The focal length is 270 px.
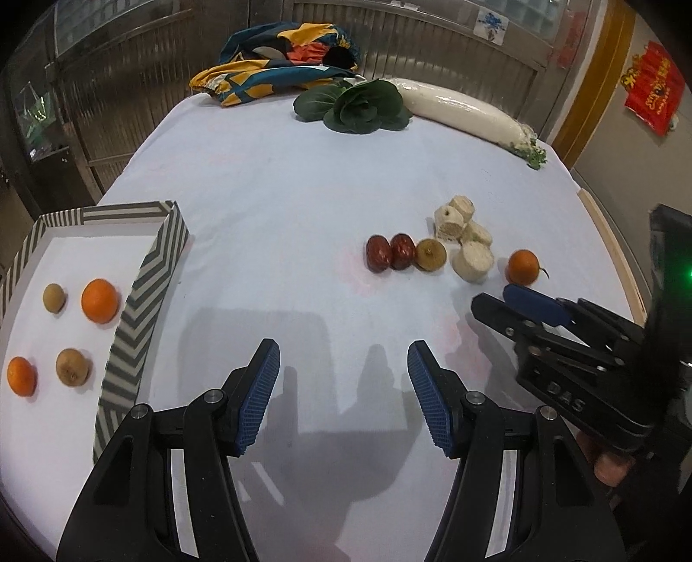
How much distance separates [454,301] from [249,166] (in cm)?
23.6

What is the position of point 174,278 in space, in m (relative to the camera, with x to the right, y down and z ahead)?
(-0.124, -0.003, 0.169)

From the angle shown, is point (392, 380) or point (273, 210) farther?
point (273, 210)

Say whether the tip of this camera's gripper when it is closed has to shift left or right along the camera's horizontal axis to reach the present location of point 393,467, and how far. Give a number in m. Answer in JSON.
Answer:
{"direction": "right", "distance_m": 0.029}

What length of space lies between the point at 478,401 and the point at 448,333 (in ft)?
0.343

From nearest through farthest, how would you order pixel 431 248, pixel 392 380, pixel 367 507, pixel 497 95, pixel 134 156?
pixel 367 507 < pixel 392 380 < pixel 431 248 < pixel 134 156 < pixel 497 95

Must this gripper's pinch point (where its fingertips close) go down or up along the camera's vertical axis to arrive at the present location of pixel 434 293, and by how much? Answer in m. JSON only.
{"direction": "up", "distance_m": 0.026}

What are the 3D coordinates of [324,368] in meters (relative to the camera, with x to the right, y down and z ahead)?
(-0.011, 0.050, 0.151)

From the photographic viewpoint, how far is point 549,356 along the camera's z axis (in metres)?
0.092

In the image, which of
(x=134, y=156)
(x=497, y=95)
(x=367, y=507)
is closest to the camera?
(x=367, y=507)

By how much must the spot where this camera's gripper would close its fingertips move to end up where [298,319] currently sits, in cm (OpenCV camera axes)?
(-2.8, -1.2, 3.6)

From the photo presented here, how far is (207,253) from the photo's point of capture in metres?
0.185

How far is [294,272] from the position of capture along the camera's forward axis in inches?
7.27

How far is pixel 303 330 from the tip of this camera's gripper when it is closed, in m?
0.040

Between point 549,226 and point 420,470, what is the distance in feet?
1.085

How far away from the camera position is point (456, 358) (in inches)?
6.44

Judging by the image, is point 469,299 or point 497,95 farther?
point 497,95

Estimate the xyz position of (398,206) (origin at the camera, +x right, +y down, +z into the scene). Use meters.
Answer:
(0.052, -0.070, 0.237)

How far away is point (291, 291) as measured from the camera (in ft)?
0.579

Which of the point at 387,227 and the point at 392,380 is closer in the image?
the point at 392,380

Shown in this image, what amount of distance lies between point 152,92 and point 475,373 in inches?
36.13

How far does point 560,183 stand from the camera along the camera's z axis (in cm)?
37.2

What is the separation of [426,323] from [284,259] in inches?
4.33

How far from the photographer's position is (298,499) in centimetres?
10.7

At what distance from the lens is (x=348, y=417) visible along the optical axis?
0.448ft

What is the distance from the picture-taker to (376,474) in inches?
4.71

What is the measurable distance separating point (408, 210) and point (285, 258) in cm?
12.4
